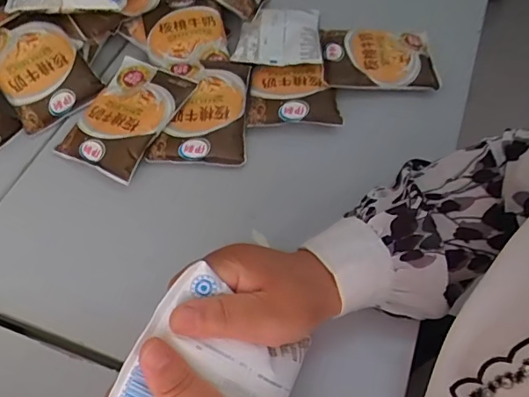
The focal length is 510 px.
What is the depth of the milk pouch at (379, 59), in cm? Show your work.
Edges: (323, 61), (432, 61)
Physical size ≈ 12.1 cm
Apparent size = 432 - 323 = 109 px
Depth = focal length × physical size / apparent size = 510 × 12.1 / 109 = 56.6 cm
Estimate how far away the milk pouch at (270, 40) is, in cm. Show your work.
Edges: (230, 57), (322, 59)
Physical size ≈ 10.3 cm
Apparent size = √((322 - 230)² + (59 - 57)²) = 92 px
Depth = focal length × physical size / apparent size = 510 × 10.3 / 92 = 57.1 cm
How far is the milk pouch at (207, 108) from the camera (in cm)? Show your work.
Edges: (145, 154), (245, 154)
Physical size ≈ 10.4 cm
Apparent size = 245 - 145 = 100 px
Depth = focal length × physical size / apparent size = 510 × 10.4 / 100 = 53.0 cm
